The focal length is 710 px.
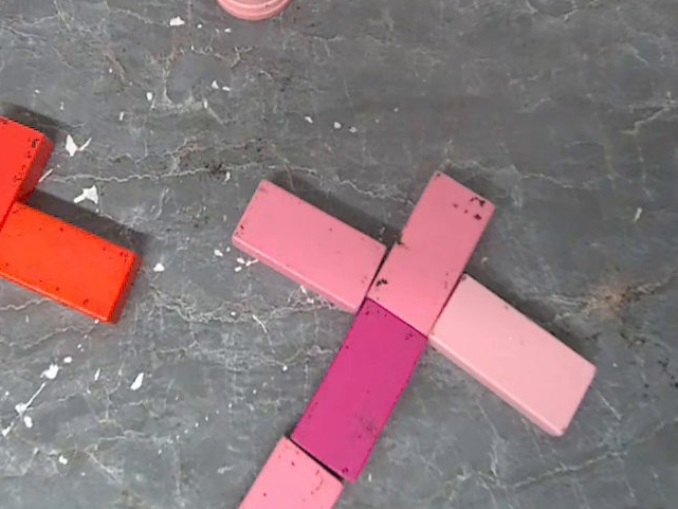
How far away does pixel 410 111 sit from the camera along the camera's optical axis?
1.077 feet

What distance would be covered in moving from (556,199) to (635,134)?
0.157 ft

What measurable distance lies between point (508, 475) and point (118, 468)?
154 millimetres

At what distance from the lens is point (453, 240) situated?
303 millimetres

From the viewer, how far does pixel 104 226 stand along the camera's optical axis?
0.31 m

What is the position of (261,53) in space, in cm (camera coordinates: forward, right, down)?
(33.0, -3.9, -9.1)

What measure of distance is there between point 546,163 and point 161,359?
0.613 feet

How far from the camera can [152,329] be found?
304mm

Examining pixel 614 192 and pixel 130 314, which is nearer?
pixel 130 314

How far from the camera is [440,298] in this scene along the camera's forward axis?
298mm

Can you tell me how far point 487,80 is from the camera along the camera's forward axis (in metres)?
0.33

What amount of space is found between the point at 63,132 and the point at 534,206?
0.22m

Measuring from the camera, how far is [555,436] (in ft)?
0.97

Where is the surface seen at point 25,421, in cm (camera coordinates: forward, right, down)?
(29.5, -13.0, 6.2)

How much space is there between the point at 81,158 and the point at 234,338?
10.4 centimetres

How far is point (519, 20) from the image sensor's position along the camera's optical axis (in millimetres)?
340

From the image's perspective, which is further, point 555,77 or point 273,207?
point 555,77

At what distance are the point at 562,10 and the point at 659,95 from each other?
5.7 cm

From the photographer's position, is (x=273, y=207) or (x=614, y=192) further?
(x=614, y=192)

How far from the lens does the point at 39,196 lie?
1.023ft

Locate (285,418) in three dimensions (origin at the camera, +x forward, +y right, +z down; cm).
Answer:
(30.1, -2.4, 6.0)
